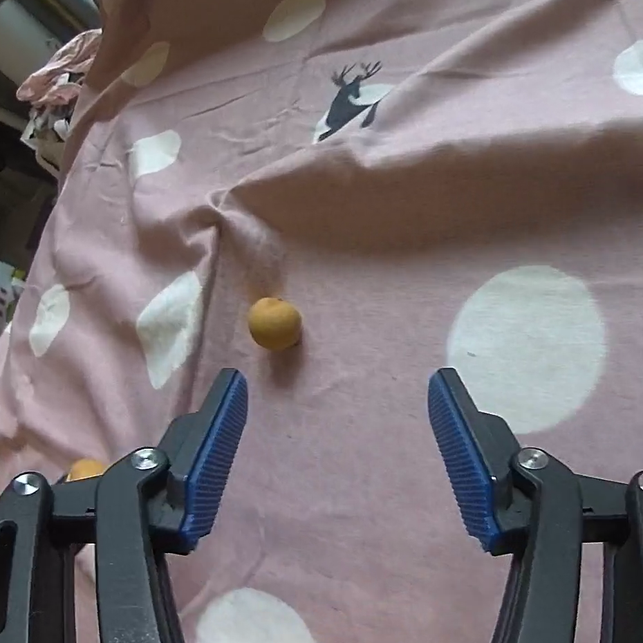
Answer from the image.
> What gripper opening do I need for the small orange in meters? Leave out the unit.
0.026
> Work out which of the small orange and the sheet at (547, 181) is closer to the camera.
sheet
